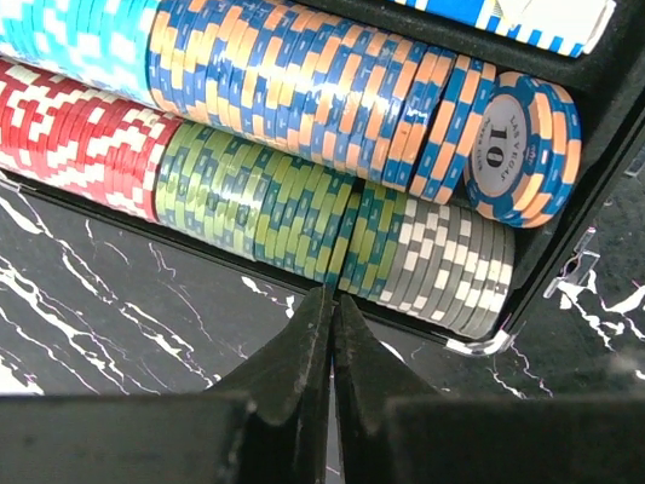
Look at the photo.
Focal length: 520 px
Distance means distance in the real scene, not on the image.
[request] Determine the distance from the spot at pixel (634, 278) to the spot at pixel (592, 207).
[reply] 2.6 inches
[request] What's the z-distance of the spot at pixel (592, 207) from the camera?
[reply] 5.3 inches
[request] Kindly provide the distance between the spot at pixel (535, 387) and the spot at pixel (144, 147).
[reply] 7.4 inches
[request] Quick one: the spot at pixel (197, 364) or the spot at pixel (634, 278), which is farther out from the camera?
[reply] the spot at pixel (197, 364)
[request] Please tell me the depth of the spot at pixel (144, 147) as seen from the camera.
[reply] 6.3 inches
